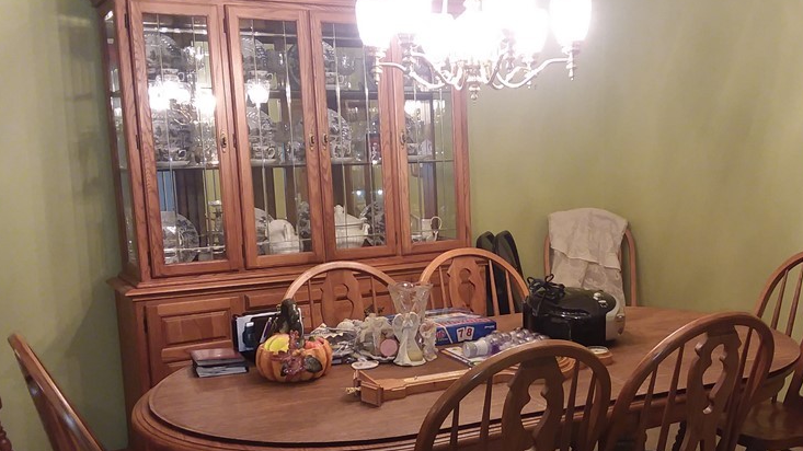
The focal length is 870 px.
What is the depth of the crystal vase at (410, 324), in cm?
252.7
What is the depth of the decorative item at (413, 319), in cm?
252.7
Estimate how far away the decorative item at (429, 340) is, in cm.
252.6
